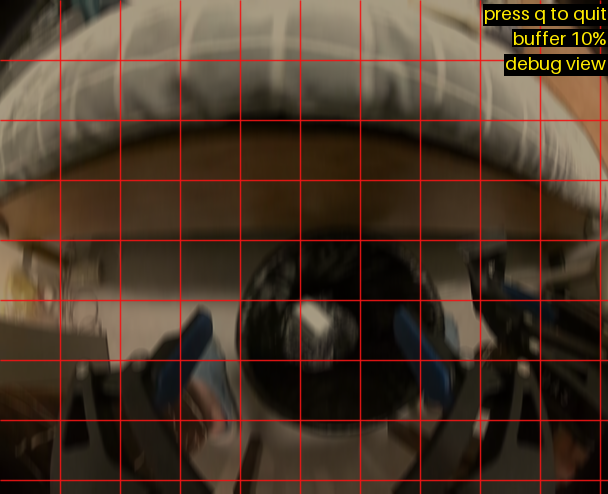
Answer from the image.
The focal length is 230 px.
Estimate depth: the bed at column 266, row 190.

21.7 centimeters

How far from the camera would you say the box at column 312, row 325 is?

44.2 centimeters

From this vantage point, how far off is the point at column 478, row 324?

53.4 centimeters

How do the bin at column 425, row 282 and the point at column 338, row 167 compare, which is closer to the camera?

The point at column 338, row 167

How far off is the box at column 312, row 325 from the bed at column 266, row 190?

30.9 centimeters

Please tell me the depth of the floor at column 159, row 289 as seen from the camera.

50.2 centimeters

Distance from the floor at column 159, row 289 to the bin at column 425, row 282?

57.1 centimeters

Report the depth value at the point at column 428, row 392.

6.8 centimeters

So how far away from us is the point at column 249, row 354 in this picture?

25.4 centimeters

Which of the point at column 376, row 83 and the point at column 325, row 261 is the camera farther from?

The point at column 325, row 261

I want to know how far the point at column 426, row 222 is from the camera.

29.9 centimeters

